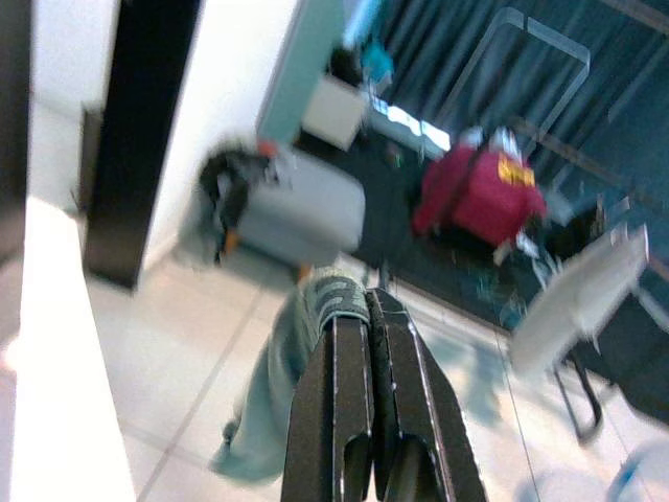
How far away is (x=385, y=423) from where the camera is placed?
0.226 ft

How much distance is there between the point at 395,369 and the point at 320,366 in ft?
0.04

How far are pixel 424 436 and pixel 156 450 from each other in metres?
1.09

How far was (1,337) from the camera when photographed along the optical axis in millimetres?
987

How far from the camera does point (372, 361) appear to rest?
0.08m

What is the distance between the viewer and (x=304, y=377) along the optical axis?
3.03 inches

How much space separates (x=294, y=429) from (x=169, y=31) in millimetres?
1041

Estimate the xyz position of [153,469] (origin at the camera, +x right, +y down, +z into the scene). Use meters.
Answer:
(-0.411, 0.488, 0.940)

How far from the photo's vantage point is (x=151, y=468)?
37.00 inches

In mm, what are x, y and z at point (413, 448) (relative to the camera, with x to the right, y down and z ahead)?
(12, 30, 65)

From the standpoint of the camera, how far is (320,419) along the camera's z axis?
0.222ft

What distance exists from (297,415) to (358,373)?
0.041ft

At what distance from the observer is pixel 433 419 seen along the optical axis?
0.220 ft

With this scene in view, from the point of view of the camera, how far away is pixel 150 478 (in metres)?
0.93

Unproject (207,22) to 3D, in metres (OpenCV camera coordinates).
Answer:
(-0.294, -0.515, 0.956)

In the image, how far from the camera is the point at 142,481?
91.7 centimetres
